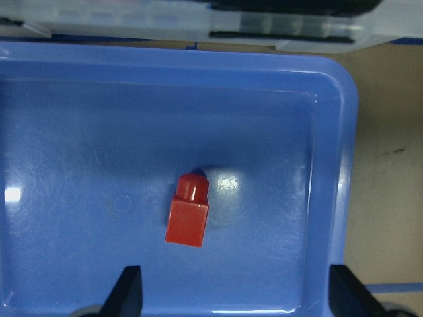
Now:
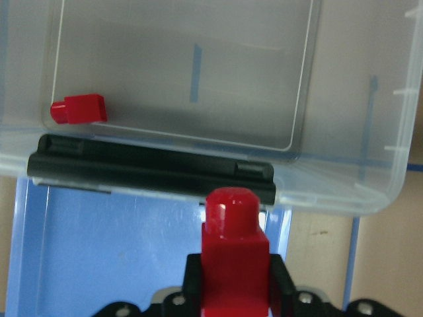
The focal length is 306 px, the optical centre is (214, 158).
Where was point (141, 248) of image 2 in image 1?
[135, 194]
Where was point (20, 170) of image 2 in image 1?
out of view
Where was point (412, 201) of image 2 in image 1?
out of view
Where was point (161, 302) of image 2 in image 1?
on the gripper
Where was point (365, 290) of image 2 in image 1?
out of view
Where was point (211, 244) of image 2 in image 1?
moved
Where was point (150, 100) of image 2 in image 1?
out of view
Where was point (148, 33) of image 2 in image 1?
out of view
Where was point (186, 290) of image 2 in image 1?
on the gripper
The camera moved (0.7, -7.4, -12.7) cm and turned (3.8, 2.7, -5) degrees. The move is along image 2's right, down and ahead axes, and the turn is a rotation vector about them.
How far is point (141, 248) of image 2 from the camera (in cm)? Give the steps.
Same point in image 1: (135, 194)
Lens distortion: small
Without the rotation = (135, 194) rotated by (-3.8, -2.7, 5) degrees = (115, 208)
Disparity in y = 208 - 248 = -40 px
Pixels from centre = 208 - 158 = 50 px
Depth = (focal length × move down - pixels from centre × move ahead) / disparity = (306 × (-7.4) - 50 × (-12.7)) / (-40) = (-2264.4 - (-635)) / (-40) = -1629.4 / (-40) = 40.7 cm
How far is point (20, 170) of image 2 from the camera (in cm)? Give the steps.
Same point in image 1: out of view, so can't triangulate
Depth ≈ 21.9 cm
